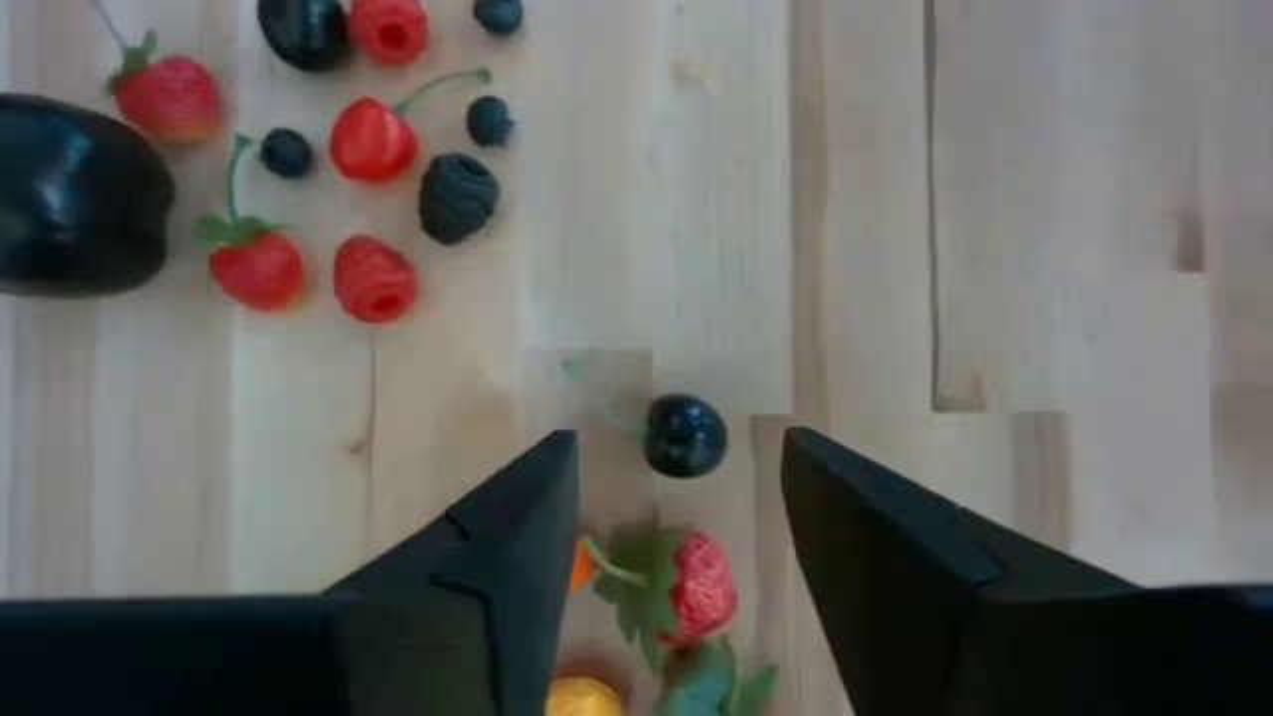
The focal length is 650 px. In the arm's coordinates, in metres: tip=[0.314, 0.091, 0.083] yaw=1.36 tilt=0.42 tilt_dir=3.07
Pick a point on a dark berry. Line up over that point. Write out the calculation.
Dark berry: pixel (687, 436)
Where the gripper would land: (687, 437)
Offset right in the picture: about 0.000 m
Offset up in the picture: about 0.001 m
Picture right, in the arm's axes = (cos(yaw), sin(yaw)) = (cos(1.36), sin(1.36)) = (0.209, 0.978)
Picture up, in the arm's axes = (-sin(yaw), cos(yaw)) = (-0.978, 0.209)
Move = offset right * picture right + offset up * picture up = 0.000 * (0.209, 0.978) + 0.001 * (-0.978, 0.209) = (-0.001, 0.000) m
Goal = tip + move = (0.314, 0.091) + (-0.001, 0.000) = (0.313, 0.091) m
Length of the move = sqrt((-0.001)^2 + 0.000^2) = 0.001 m
Lined up to begin with (within 0.02 m)? 0.001 < 0.02, so yes
